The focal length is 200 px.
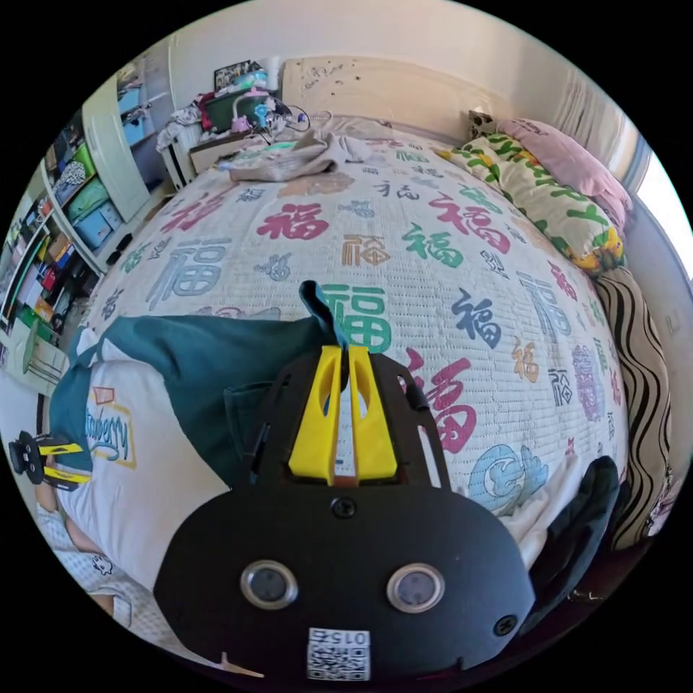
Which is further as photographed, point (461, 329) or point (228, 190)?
point (228, 190)

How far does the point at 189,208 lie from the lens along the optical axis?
0.39 metres

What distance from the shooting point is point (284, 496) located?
46 mm

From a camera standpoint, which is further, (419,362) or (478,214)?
(478,214)

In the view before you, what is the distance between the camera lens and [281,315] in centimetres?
24.3

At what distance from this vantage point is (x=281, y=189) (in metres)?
0.39

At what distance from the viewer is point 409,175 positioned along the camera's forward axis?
0.47 meters

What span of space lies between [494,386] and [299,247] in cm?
34.9

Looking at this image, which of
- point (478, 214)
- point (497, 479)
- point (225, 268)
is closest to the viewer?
point (497, 479)

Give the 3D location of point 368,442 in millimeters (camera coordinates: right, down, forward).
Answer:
(8, 32, 67)

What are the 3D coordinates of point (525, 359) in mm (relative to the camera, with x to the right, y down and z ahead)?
(277, 13, 239)

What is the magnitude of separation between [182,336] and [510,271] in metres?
0.57

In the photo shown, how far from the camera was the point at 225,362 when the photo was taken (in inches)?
8.64

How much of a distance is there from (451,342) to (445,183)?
0.59 m

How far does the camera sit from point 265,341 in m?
0.23

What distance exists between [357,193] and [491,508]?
1.987 ft

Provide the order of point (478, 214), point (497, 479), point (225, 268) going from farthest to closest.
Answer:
point (478, 214), point (225, 268), point (497, 479)

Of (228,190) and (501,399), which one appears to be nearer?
(501,399)

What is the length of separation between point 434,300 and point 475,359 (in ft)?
0.31

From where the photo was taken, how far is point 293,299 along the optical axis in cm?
25.3

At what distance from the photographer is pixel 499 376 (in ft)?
0.74

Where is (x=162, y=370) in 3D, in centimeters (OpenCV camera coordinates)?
(-24.1, 2.6, 20.3)

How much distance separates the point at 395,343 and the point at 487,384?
0.14 meters
